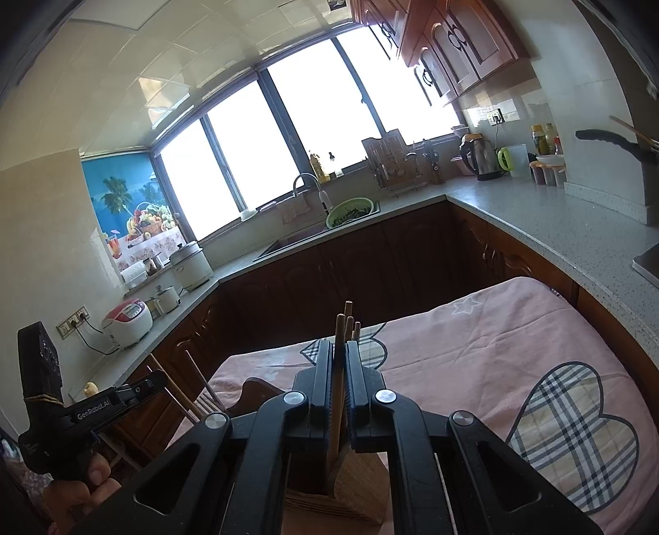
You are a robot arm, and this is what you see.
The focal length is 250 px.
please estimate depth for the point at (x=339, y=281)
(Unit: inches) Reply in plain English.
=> Relative to the camera, the point at (x=339, y=281) sits at a depth of 50.5 inches.
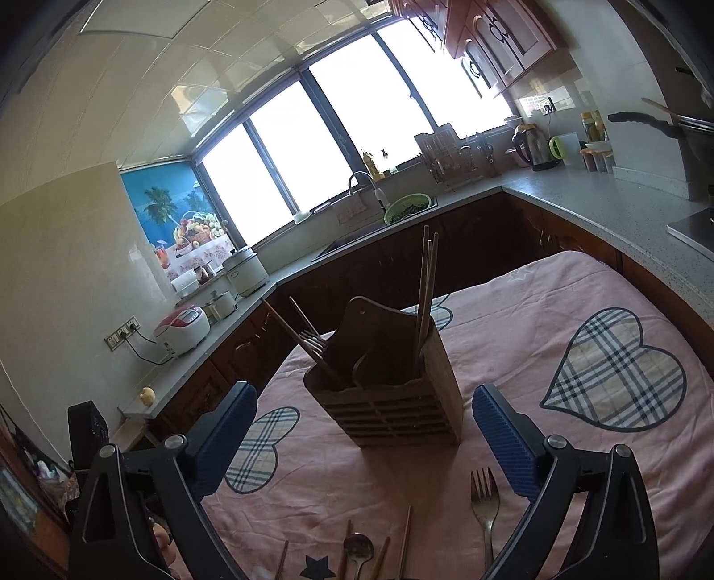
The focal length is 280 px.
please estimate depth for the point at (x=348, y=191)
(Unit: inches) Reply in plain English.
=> Relative to the camera, the point at (x=348, y=191) sits at a depth of 69.0 inches.
